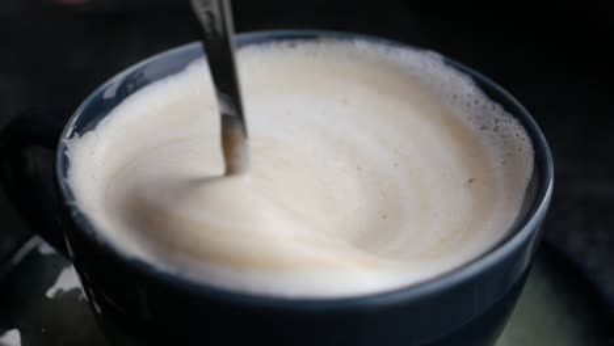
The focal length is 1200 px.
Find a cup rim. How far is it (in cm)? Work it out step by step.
Location: (333, 300)
Endpoints: (62, 194), (550, 198)
Apparent size = sqrt((550 - 62)**2 + (198 - 194)**2) = 488 px
Real size ~ 9.1 cm
Distance = focal length * real size / apparent size = 1200 * 9.1 / 488 = 22.4 cm
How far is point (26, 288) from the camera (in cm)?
29.3
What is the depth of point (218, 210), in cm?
23.3
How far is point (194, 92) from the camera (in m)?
0.294
